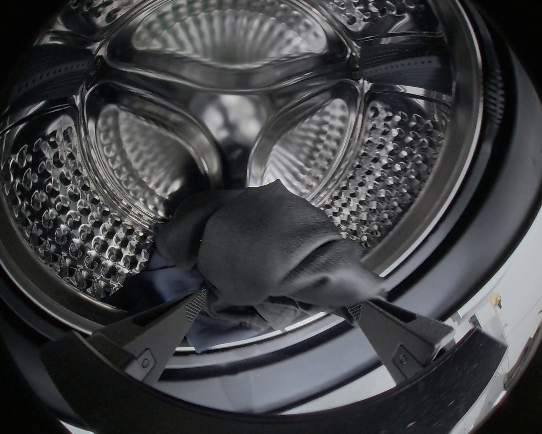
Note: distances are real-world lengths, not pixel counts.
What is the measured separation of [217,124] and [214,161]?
0.174ft

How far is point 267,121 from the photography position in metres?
0.180

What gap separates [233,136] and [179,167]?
10.3 cm

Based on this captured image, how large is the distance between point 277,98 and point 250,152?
0.086 meters

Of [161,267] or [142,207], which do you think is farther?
[142,207]

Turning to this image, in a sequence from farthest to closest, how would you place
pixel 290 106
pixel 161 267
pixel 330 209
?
pixel 330 209
pixel 290 106
pixel 161 267

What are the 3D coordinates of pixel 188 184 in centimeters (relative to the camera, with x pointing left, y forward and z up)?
(14.2, 23.1, 5.6)

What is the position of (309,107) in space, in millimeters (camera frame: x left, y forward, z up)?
(-61, 193, 171)

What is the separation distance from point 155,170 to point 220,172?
0.116 metres

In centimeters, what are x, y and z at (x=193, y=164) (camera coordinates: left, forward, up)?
(11.9, 20.2, 8.0)

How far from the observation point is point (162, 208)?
0.836 ft

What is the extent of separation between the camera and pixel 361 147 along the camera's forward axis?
25.1 cm

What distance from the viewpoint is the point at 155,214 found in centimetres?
24.9

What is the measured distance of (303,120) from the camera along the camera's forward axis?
0.673ft

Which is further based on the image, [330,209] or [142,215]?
[330,209]

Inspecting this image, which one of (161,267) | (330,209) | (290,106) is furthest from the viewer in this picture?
(330,209)

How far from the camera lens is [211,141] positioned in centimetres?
18.0

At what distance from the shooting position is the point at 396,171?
0.201 m

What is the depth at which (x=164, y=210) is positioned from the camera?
25.8 cm

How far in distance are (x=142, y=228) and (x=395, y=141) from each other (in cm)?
48.0

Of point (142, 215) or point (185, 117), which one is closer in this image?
point (185, 117)

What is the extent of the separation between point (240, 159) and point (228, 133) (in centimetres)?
4.1

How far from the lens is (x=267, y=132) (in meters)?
0.189
